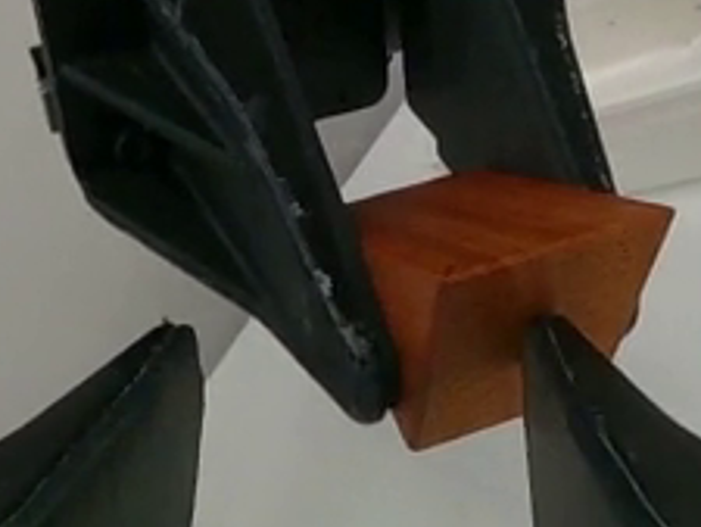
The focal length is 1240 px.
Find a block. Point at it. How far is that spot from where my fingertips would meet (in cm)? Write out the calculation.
Where the fingertips would meet: at (361, 346), depth ≈ 14.9 cm
Block: at (509, 275), depth ≈ 13.8 cm
Forward = object depth − fingertip depth = 13.8 − 14.9 = -1.1 cm
Right of the fingertips ≈ 1.7 cm
Down from the fingertips ≈ -0.9 cm
Straight-line distance = √(forward² + right² + down²) = √((-1.1)² + 1.7² + (-0.9)²) = 2.2 cm
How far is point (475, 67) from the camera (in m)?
0.188
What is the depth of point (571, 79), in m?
0.172
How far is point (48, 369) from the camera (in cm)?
76.7
